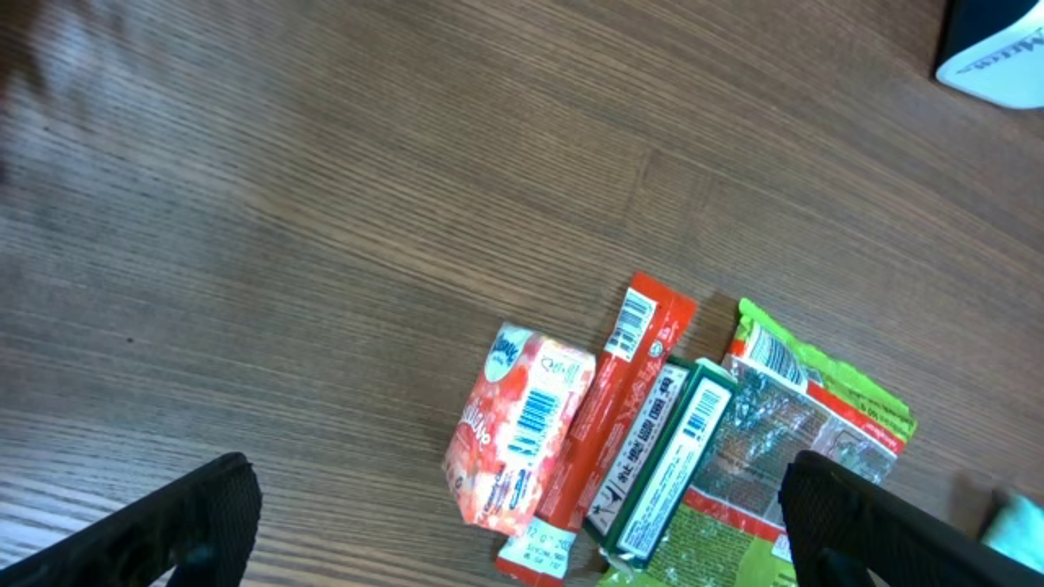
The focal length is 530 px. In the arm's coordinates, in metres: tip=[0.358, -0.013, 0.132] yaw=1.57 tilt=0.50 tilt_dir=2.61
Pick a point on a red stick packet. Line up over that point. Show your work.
Red stick packet: at (658, 310)
Spot straight below the gripper: (434, 360)
Error right in the image ~ 0.105 m
Error up in the image ~ 0.021 m
Image right, in the arm's axes = (cos(yaw), sin(yaw)) = (cos(1.57), sin(1.57)) = (0.001, 1.000)
Image up, in the arm's axes = (-sin(yaw), cos(yaw)) = (-1.000, 0.001)
Move = error right * image right + error up * image up = 0.105 * (0.001, 1.000) + 0.021 * (-1.000, 0.001) = (-0.021, 0.105) m
New position = tip + move = (0.358, -0.013) + (-0.021, 0.105) = (0.337, 0.092) m
Length of the move = sqrt((-0.021)**2 + 0.105**2) = 0.107 m
Already lined up (within 0.02 m)? 0.107 >= 0.02, so no
